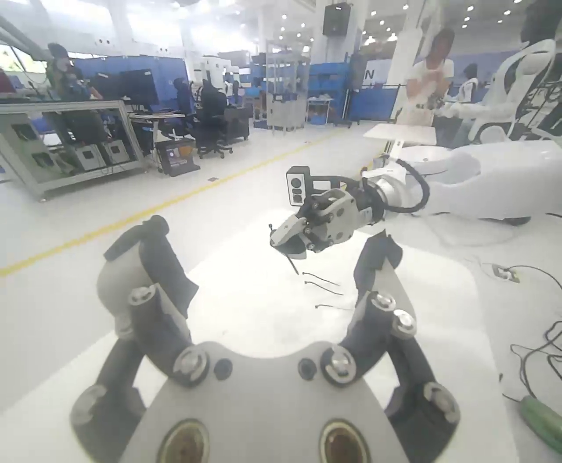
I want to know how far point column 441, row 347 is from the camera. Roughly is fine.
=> About 35cm
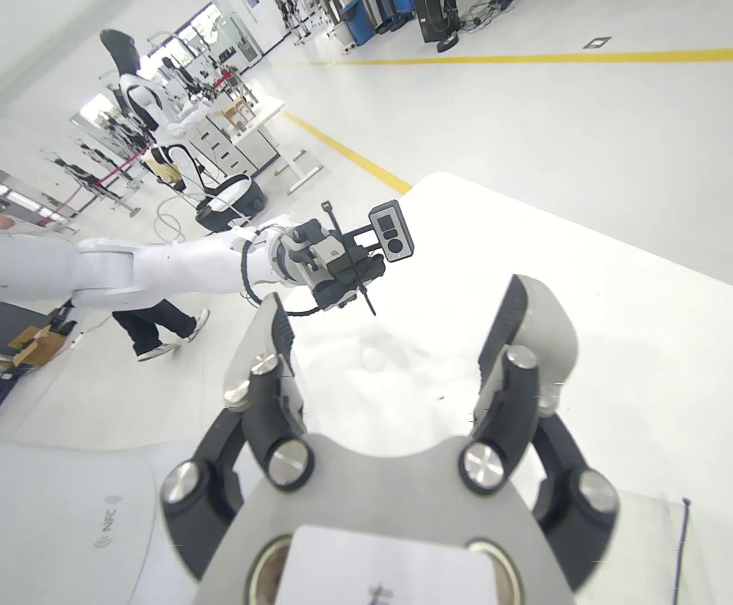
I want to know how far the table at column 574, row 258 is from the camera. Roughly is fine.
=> About 44cm
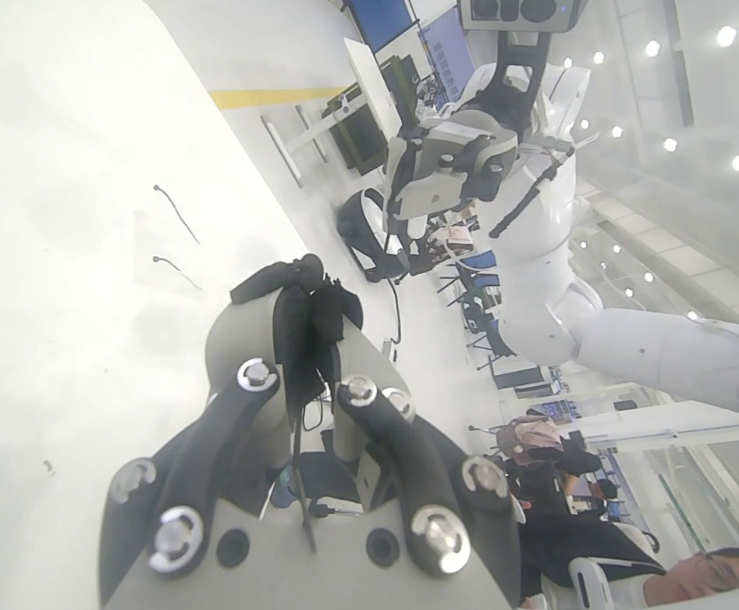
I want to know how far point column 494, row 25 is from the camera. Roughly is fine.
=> About 22cm
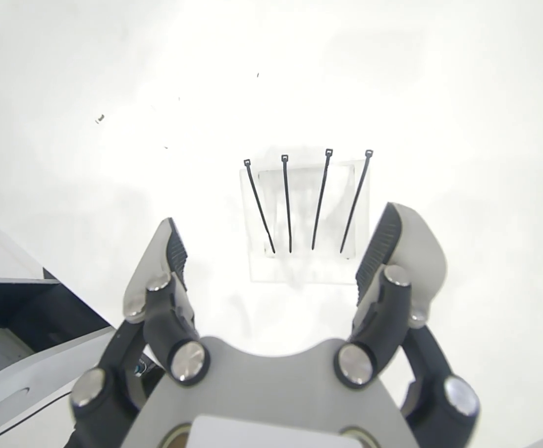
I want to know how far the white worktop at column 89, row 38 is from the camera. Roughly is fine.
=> About 20cm
